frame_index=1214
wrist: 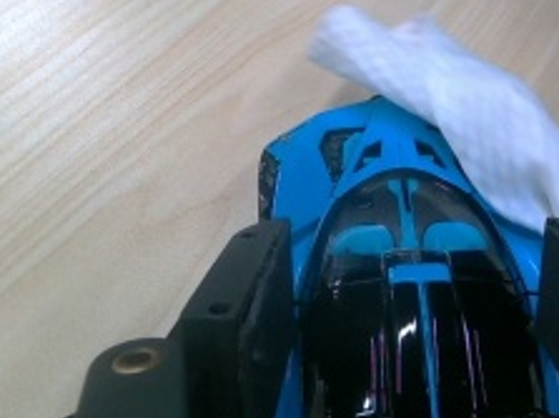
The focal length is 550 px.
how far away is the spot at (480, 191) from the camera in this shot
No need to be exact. 12 cm
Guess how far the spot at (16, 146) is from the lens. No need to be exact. 17 cm
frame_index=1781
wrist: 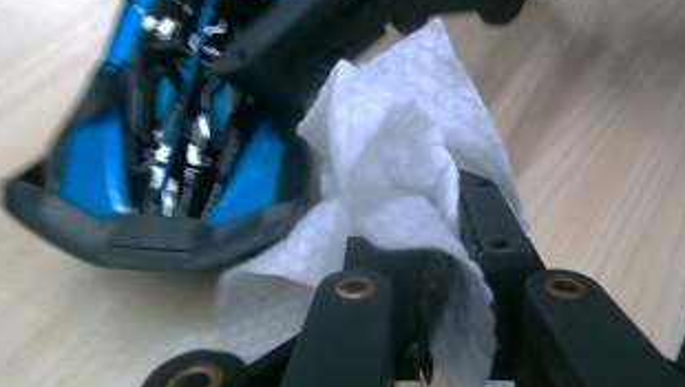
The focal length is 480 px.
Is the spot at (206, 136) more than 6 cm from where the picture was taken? yes
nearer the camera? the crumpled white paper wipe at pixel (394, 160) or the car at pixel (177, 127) the crumpled white paper wipe
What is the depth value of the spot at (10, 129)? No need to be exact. 16 cm
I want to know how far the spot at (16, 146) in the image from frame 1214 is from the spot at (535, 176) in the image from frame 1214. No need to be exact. 14 cm
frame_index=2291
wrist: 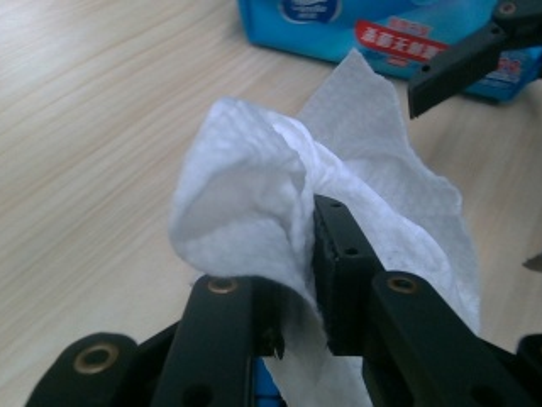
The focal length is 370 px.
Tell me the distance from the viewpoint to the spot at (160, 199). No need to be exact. 18 cm
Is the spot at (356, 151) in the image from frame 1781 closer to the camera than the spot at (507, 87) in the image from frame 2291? yes
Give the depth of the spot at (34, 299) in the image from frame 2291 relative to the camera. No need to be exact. 15 cm
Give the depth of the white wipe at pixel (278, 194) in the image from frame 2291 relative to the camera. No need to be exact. 8 cm
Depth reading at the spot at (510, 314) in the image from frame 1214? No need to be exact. 9 cm
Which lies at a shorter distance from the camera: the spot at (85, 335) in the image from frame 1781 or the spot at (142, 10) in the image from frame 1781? the spot at (85, 335) in the image from frame 1781
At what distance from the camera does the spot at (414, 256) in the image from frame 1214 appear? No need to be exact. 11 cm
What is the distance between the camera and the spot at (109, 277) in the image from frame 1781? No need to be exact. 14 cm
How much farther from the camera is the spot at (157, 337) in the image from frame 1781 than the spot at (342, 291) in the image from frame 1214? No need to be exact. 4 cm
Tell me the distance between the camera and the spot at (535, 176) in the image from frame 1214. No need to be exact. 11 cm
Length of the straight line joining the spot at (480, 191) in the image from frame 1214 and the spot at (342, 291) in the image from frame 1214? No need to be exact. 5 cm
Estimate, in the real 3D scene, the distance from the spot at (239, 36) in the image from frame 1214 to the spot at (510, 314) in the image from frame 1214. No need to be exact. 13 cm
